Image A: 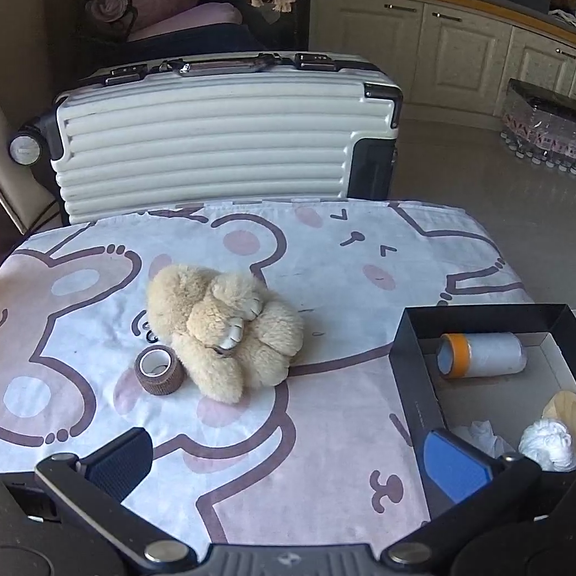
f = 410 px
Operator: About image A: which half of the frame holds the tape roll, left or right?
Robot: Left.
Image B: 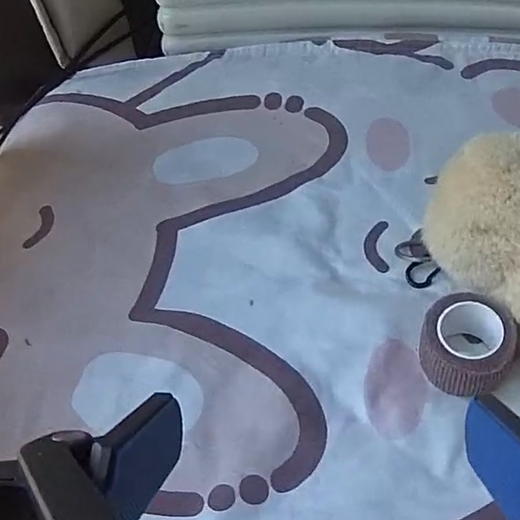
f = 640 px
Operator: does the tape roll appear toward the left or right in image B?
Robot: Right.
